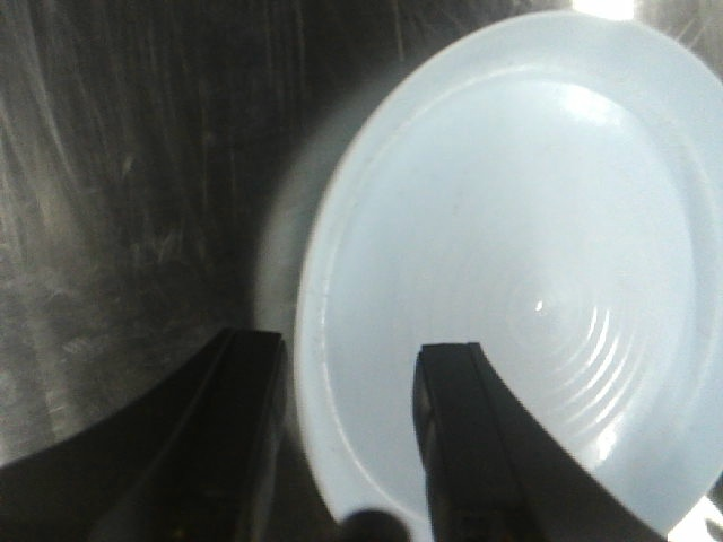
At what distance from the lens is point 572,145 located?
0.654 feet

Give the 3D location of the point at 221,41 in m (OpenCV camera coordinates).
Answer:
(-0.035, -0.056, 0.153)

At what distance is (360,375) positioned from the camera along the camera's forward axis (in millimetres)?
176

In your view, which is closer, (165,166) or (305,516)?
(165,166)

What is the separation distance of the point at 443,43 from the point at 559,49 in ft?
0.135

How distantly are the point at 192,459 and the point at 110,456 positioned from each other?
0.011m

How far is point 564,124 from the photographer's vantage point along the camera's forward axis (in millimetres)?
197

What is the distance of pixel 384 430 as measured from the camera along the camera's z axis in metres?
0.180

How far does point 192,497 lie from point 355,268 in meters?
0.107

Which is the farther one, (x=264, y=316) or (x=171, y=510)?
(x=264, y=316)

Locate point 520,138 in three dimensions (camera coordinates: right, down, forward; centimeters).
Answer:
(5.9, -3.7, 19.1)

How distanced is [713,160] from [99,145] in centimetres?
20.7

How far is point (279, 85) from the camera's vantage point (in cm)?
15.9

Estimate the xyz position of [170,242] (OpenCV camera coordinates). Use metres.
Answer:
(-0.049, -0.001, 0.154)

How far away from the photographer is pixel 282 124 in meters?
0.161

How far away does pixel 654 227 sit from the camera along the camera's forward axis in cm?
21.6

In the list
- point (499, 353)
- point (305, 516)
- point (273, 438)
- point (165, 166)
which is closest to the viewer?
point (273, 438)

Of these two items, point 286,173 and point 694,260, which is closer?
point 286,173

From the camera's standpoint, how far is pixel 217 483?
0.072m

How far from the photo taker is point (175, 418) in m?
0.079

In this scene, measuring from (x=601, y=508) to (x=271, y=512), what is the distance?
0.128 metres

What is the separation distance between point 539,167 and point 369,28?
0.076 m

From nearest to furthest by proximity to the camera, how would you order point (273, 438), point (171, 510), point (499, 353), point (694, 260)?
point (171, 510) < point (273, 438) < point (499, 353) < point (694, 260)
